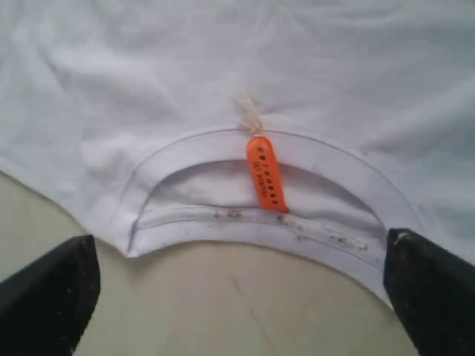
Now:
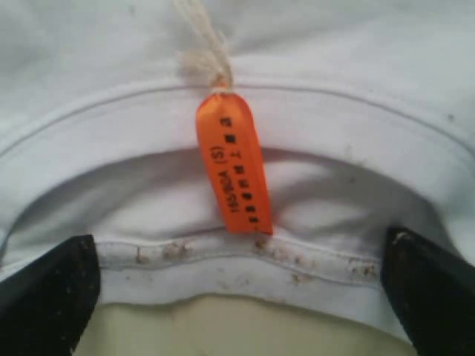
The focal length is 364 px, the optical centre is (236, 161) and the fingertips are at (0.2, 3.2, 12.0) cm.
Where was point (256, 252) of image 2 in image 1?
[278, 222]
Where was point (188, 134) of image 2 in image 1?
[240, 153]
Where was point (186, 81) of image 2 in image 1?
[239, 127]
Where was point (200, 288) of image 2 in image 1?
[246, 239]
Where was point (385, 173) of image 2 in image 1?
[334, 181]
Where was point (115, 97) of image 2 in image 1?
[204, 132]
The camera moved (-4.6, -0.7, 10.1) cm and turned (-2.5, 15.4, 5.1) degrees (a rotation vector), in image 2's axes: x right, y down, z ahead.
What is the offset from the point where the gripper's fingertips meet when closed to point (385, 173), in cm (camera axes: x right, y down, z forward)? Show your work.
In image 1: (334, 181)
Lens distortion: small
Corrected for the turn = (334, 181) rotated by (2.5, -15.4, -5.1) degrees = (235, 160)
Disparity in x = 235 - 385 = -150 px
Pixels from centre = 235 - 236 = -1 px
Depth = (focal length * move right - pixels from centre * move ahead) / disparity = (364 * (-4.6) - (-1) * 10.1) / (-150) = (-1674.4 - (-10.1)) / (-150) = -1664.3 / (-150) = 11.1 cm
Right of the camera = (x - centre x) * depth / focal length = (385 - 236) * 11.1 / 364 = 4.5 cm
Down from the camera = (y - centre y) * depth / focal length = (173 - 161) * 11.1 / 364 = 0.4 cm
From the fingertips = (right, down, depth) - fingertips = (4.5, 0.4, 11.1) - (0.2, 3.2, 12.0) = (4.3, -2.8, -0.9) cm
Between the fingers? no
